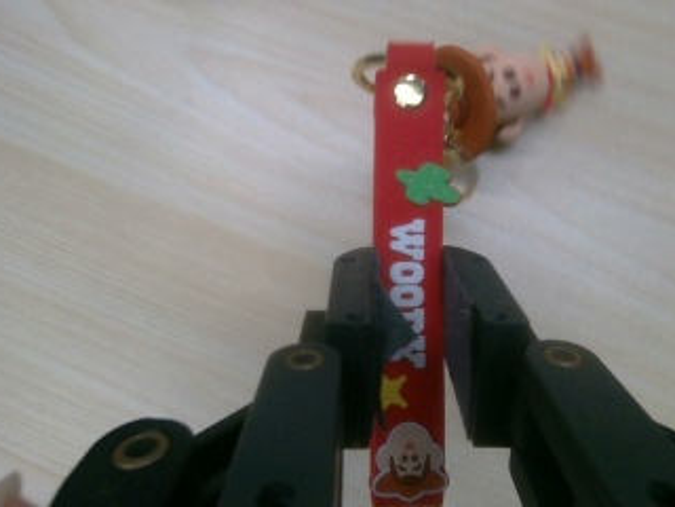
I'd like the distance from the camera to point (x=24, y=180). 20.6 cm
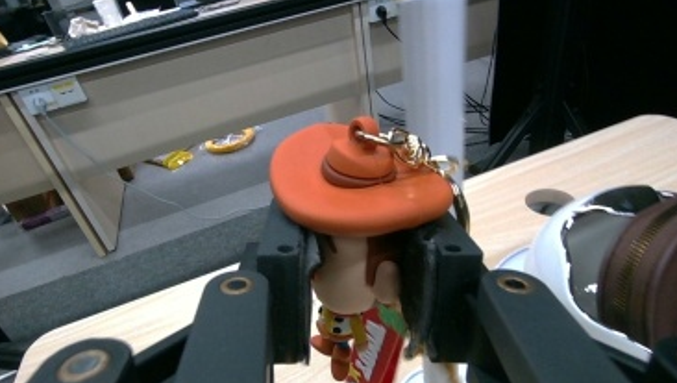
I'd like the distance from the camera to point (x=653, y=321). 19.9 cm
